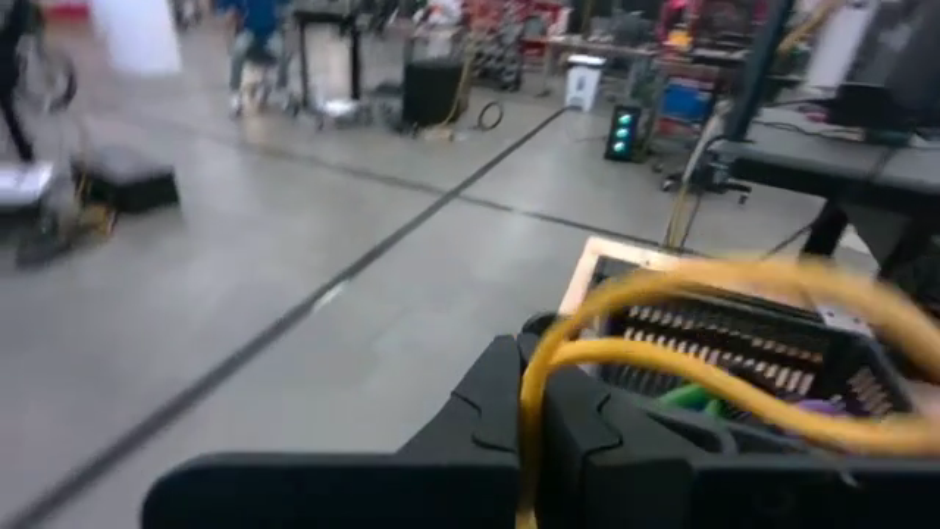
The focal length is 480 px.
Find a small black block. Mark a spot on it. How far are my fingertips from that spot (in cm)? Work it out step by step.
Where the fingertips would meet: at (518, 352), depth ≈ 11.0 cm
Small black block: at (128, 181), depth ≈ 238.4 cm
Forward = object depth − fingertip depth = 238.4 − 11.0 = 227.4 cm
Right of the fingertips ≈ -175.9 cm
Down from the fingertips ≈ -46.3 cm
Total distance = √(forward² + right² + down²) = √(227.4² + (-175.9)² + (-46.3)²) = 291.2 cm
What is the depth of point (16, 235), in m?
2.13
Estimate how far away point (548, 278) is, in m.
2.33
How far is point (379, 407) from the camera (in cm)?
151.3
